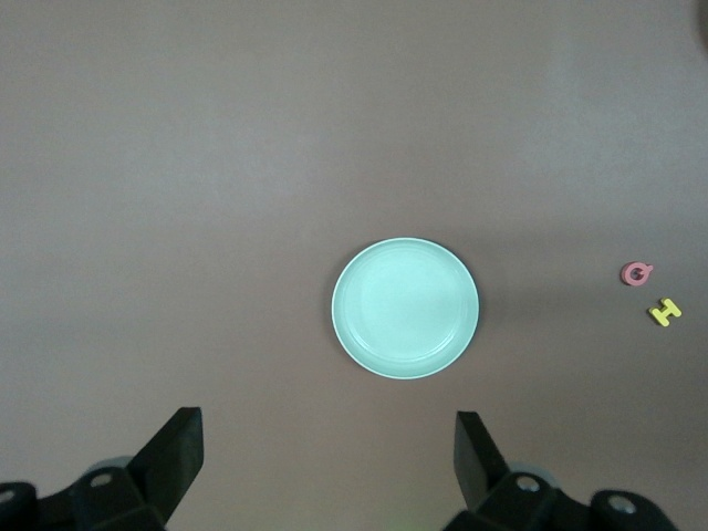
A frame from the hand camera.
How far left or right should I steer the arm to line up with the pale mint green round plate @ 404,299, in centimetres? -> 7.5 centimetres to the right
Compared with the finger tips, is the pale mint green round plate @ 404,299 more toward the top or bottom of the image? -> Top
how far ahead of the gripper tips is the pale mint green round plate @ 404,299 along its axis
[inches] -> About 17.3 inches
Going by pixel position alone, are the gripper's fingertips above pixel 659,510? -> Yes
